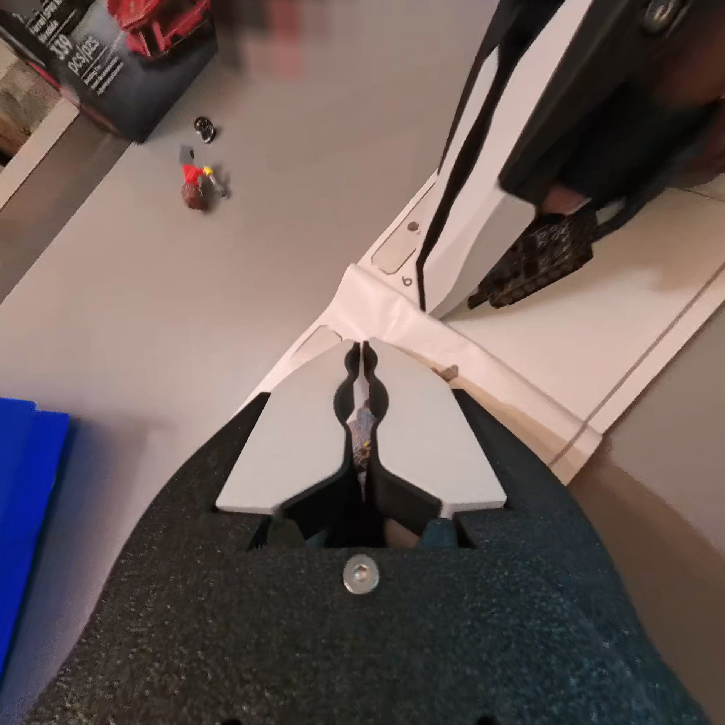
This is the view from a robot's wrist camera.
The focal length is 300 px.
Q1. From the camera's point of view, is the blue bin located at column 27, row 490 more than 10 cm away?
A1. Yes.

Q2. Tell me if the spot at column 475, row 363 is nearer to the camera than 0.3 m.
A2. Yes.

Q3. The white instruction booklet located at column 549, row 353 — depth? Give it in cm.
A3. 12.0 cm.

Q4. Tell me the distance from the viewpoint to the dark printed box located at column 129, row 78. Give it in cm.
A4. 23.5 cm.

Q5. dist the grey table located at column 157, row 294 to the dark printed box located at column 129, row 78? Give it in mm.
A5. 179 mm.

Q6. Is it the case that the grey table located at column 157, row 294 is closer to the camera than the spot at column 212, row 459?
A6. No.

